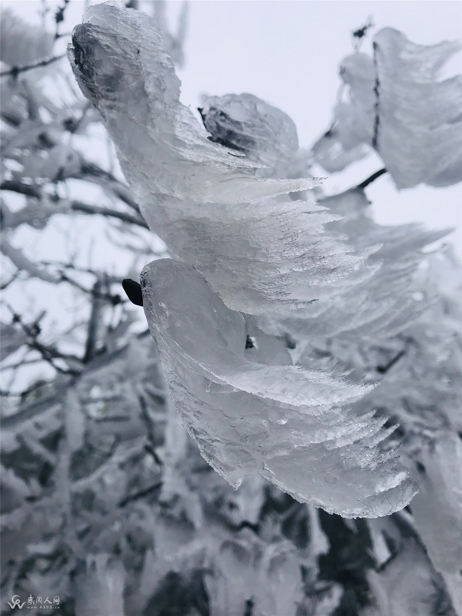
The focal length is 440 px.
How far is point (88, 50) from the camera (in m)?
0.14
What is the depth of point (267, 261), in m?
0.13
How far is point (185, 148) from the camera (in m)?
0.14
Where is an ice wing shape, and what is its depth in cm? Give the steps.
Pixel: (265, 403)
Endpoints: (141, 285), (388, 512)
Size in pixels = √((388 − 141)² + (512 − 285)²) = 335 px
Real size ≈ 10.0 cm
Depth = focal length × real size ÷ size in pixels = 440 × 10.0 ÷ 335 = 13.1 cm
